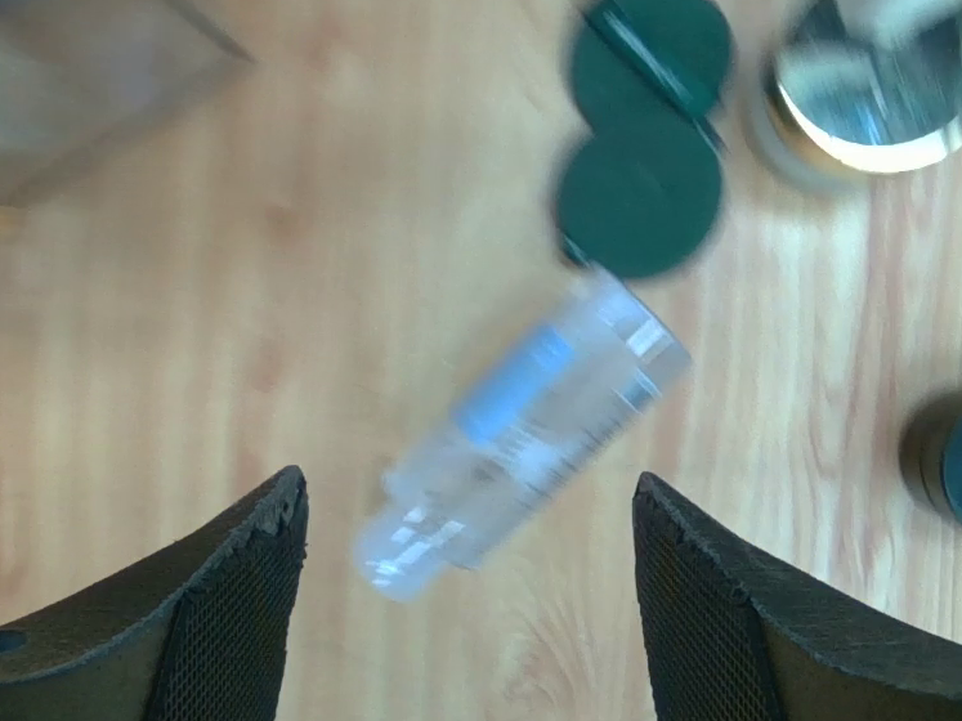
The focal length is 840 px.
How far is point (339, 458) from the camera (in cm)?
28.6
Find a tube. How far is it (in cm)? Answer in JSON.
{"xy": [527, 426], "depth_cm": 24.1}
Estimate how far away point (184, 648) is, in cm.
8.7
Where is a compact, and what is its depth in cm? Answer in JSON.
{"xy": [640, 129], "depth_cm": 25.8}
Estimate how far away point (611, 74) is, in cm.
26.2
